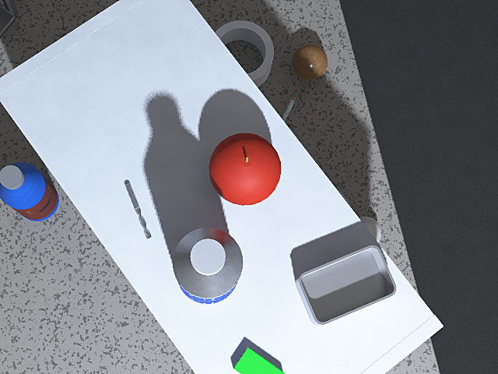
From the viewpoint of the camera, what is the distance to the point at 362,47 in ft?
7.132

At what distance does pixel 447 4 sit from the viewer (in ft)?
7.270

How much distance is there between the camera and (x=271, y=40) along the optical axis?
1192mm

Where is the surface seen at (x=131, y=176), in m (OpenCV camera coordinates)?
(-0.126, -0.011, 0.822)

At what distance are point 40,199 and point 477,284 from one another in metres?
1.356

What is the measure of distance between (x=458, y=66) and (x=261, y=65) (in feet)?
3.805

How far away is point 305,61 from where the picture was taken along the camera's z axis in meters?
1.182

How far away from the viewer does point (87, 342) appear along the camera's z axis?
1.130 metres

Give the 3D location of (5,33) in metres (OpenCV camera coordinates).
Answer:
(-0.387, -0.244, 1.218)

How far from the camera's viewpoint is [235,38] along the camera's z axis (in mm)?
1231

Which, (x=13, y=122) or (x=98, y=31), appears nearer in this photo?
(x=98, y=31)

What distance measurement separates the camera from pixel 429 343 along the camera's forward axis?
1156 mm

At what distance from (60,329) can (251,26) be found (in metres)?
0.544

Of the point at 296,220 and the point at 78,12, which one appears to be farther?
the point at 78,12

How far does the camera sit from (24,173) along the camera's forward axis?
3.377ft

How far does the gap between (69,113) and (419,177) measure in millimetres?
1435
